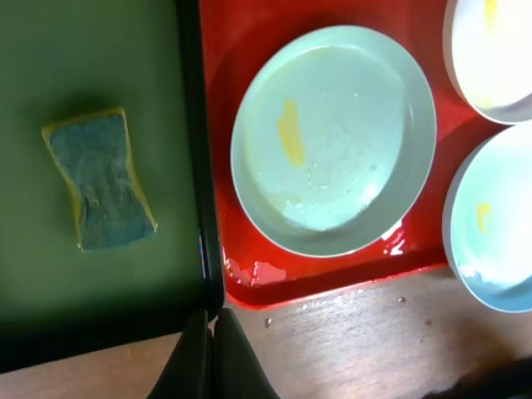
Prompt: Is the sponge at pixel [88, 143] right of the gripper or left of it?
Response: Left.

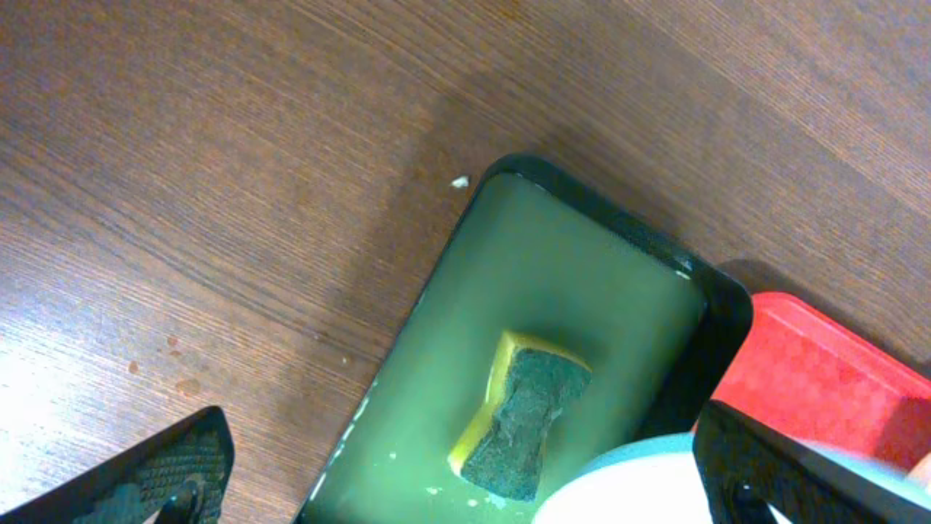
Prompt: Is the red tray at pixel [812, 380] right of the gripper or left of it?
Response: Right.

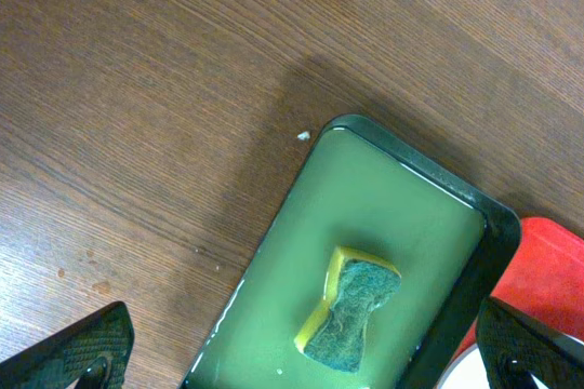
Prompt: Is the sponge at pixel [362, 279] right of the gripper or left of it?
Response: Right.

